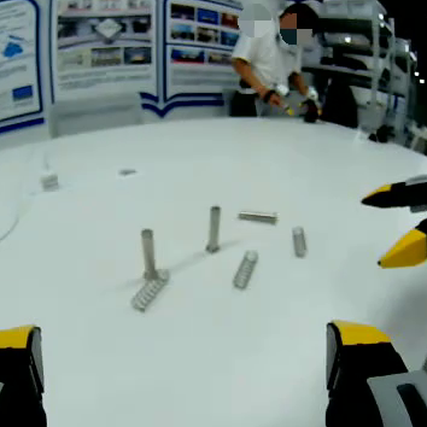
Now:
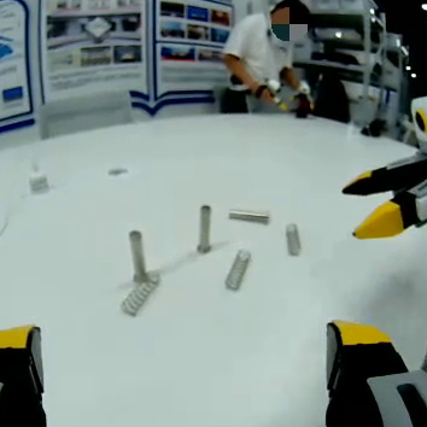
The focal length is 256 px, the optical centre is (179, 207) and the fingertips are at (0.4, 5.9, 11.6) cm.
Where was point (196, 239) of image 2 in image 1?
[205, 239]
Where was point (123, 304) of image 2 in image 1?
[133, 300]
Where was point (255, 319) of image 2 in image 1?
[260, 317]
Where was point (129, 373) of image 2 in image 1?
[136, 368]
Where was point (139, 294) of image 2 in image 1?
[149, 291]
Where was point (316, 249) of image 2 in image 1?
[322, 250]
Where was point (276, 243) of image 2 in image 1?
[283, 244]
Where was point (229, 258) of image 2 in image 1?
[237, 258]
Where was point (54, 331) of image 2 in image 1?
[60, 326]
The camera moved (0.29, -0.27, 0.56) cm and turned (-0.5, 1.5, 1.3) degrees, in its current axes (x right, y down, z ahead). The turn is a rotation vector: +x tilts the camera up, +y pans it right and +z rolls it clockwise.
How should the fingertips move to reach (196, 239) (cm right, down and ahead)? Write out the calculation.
In image 1: (205, 239)
Lens distortion: small
Without the rotation = (205, 239) rotated by (0.5, -1.5, -1.3) degrees = (199, 236)
Parallax in x = 199 - 196 = 3 px, too small to triangulate
Depth by eye ≈ 32.8 cm
Right of the camera = (x - centre x) × depth / focal length = (196 - 179) × 32.8 / 256 = 2.2 cm
Down from the camera = (y - centre y) × depth / focal length = (239 - 207) × 32.8 / 256 = 4.1 cm
Offset = (right, down, depth) - fingertips = (2.2, 4.1, 32.8) - (0.4, 5.9, 11.6) = (1.8, -1.8, 21.2) cm
Is that point where the fingertips would close? no
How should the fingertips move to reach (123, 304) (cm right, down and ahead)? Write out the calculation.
In image 1: (133, 300)
Lens distortion: small
Without the rotation = (133, 300) rotated by (0.5, -1.5, -1.3) degrees = (128, 299)
Parallax in x = 128 - 123 = 5 px, too small to triangulate
Depth by eye ≈ 22.2 cm
Right of the camera ≈ -5.2 cm
Down from the camera ≈ 9.0 cm
Offset = (right, down, depth) - fingertips = (-5.2, 9.0, 22.2) - (0.4, 5.9, 11.6) = (-5.6, 3.1, 10.6) cm
Is that point where the fingertips would close? no
